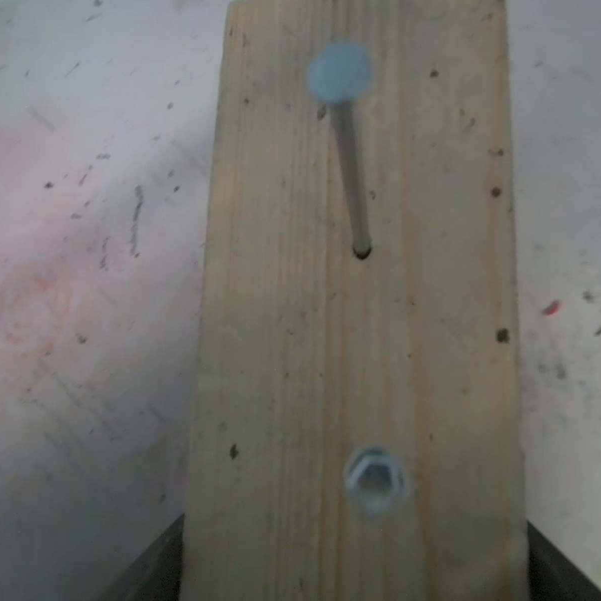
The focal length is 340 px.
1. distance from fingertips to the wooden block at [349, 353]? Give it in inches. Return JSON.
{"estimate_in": 1.8}
